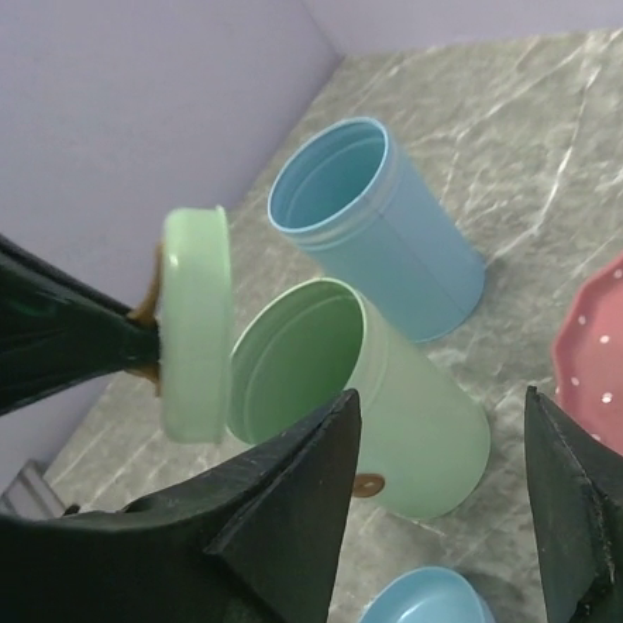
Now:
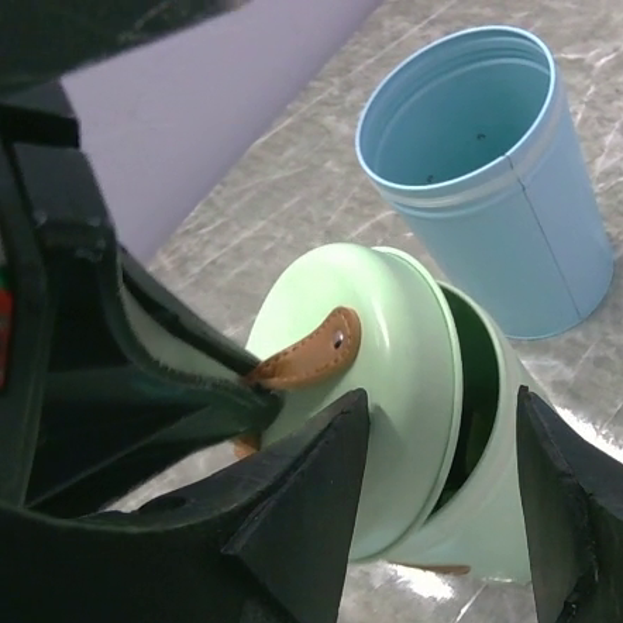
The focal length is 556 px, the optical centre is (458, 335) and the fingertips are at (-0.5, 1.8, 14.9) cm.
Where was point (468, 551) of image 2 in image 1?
[384, 462]
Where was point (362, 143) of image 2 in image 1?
[274, 211]
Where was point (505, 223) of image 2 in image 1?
[376, 243]
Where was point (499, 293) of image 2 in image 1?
[397, 306]
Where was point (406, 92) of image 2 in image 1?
[302, 174]
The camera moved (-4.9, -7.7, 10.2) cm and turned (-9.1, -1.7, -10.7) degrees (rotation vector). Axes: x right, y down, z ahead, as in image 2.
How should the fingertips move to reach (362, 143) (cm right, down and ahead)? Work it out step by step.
In image 1: (274, 211)
Lens distortion: small
With the camera's turn undone = (274, 211) rotated by (9.1, 1.7, 10.7) degrees = (318, 83)
Parallax in y = 83 - 143 = -60 px
Pixels from centre = 83 - 335 = -252 px
Depth = (focal length * move down - pixels from centre * move ahead) / parallax = (556 * (-7.7) - (-252) * 10.2) / (-60) = (-4281.2 - (-2570.4)) / (-60) = -1710.8 / (-60) = 28.5 cm
Right of the camera = (x - centre x) * depth / focal length = (362 - 458) * 28.5 / 556 = -4.9 cm
Down from the camera = (y - centre y) * depth / focal length = (143 - 335) * 28.5 / 556 = -9.8 cm
From the fingertips = (right, down, depth) - fingertips = (-4.9, -9.8, 28.5) - (-0.5, 1.8, 14.9) = (-4.4, -11.6, 13.6) cm
If I closed now, would that point be between the fingertips? no
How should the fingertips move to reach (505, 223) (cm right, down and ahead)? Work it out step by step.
In image 1: (376, 243)
Lens distortion: small
With the camera's turn undone = (376, 243) rotated by (9.1, 1.7, 10.7) degrees = (417, 137)
Parallax in x = 417 - 505 = -88 px
Pixels from centre = 417 - 458 = -41 px
Depth = (focal length * move right - pixels from centre * move ahead) / parallax = (556 * (-4.9) - (-41) * 10.2) / (-88) = (-2724.4 - (-418.2)) / (-88) = -2306.2 / (-88) = 26.2 cm
Right of the camera = (x - centre x) * depth / focal length = (505 - 458) * 26.2 / 556 = 2.2 cm
Down from the camera = (y - centre y) * depth / focal length = (223 - 335) * 26.2 / 556 = -5.3 cm
From the fingertips = (right, down, depth) - fingertips = (2.2, -5.3, 26.2) - (-0.5, 1.8, 14.9) = (2.7, -7.1, 11.3) cm
If I closed now, would that point be between the fingertips? no
